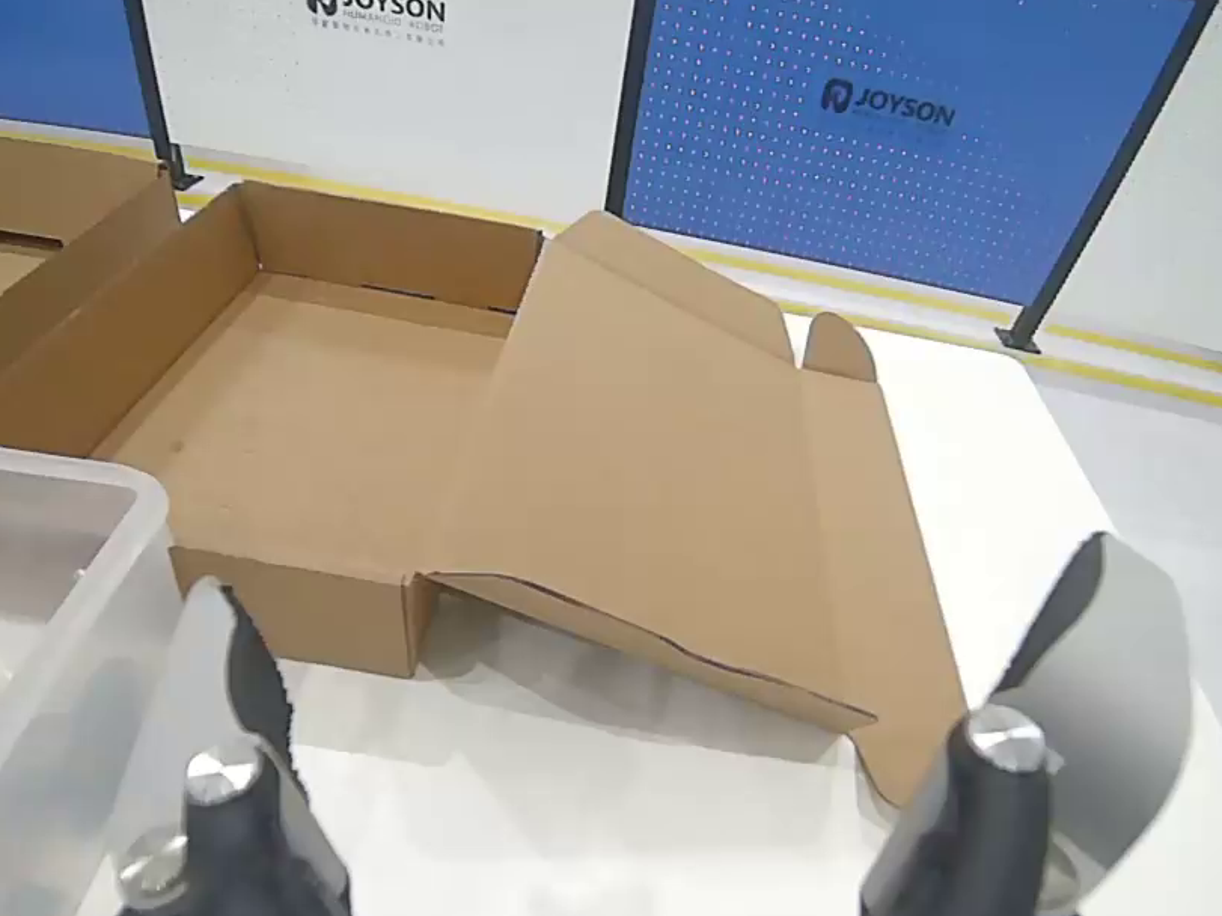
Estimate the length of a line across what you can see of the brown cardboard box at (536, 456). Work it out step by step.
Physical size: about 48.1 cm
Edge pixels: (41, 338), (922, 549)
Apparent size = sqrt((922 - 41)^2 + (549 - 338)^2) = 906 px
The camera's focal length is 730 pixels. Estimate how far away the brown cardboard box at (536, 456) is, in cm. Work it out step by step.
Distance from the camera = focal length * physical size / apparent size = 730 * 48.1 / 906 = 38.8 cm
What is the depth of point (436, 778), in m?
0.289
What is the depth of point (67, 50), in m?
2.131
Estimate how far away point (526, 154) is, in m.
2.291
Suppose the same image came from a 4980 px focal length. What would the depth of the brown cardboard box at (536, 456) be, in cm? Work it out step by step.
Distance from the camera = focal length * physical size / apparent size = 4980 * 48.1 / 906 = 264.4 cm
